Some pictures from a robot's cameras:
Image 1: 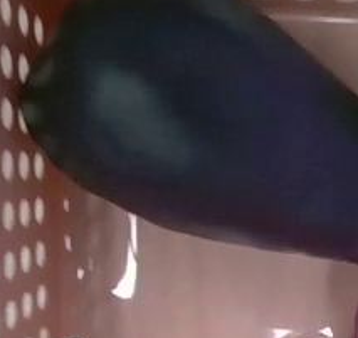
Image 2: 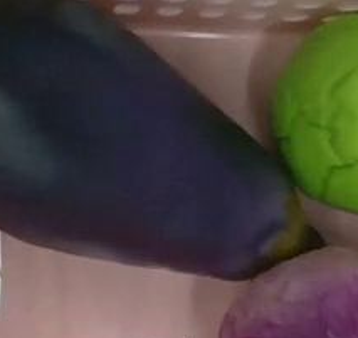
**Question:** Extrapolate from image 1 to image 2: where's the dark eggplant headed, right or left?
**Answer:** left

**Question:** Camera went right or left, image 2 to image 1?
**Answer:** left

